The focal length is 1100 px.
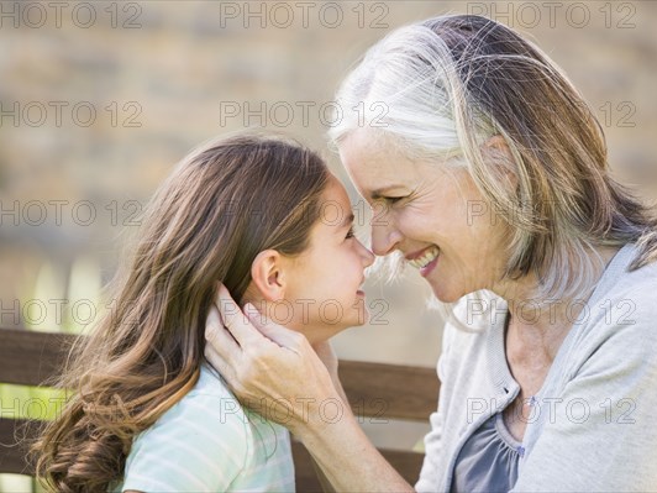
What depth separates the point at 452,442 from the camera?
2585 millimetres

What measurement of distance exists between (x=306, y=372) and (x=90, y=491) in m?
0.51

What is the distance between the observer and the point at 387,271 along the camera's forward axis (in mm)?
2825

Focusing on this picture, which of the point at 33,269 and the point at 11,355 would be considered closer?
the point at 11,355

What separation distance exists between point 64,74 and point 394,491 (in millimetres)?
2530

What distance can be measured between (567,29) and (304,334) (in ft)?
7.29

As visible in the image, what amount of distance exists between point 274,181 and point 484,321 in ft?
2.26

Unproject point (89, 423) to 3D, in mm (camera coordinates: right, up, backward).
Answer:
(-484, -358, -2246)

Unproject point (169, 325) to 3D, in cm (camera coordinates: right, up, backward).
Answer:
(-33, -16, -229)

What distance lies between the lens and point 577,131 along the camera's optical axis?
2.35 metres

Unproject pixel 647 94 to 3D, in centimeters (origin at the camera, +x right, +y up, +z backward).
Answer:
(122, 58, -419)

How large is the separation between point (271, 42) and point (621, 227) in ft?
6.94

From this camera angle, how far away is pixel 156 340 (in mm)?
2283

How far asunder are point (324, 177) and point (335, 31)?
1.86 metres

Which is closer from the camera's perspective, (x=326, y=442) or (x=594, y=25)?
(x=326, y=442)

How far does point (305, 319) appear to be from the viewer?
239 centimetres

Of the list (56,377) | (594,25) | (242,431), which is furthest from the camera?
(594,25)

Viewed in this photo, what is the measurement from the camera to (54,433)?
91.8 inches

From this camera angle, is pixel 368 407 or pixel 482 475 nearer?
pixel 482 475

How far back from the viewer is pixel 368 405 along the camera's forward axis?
9.63ft

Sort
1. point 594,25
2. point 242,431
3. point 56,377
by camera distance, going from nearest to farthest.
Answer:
point 242,431 → point 56,377 → point 594,25

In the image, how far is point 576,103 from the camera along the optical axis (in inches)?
92.7

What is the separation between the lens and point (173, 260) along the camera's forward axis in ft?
7.48
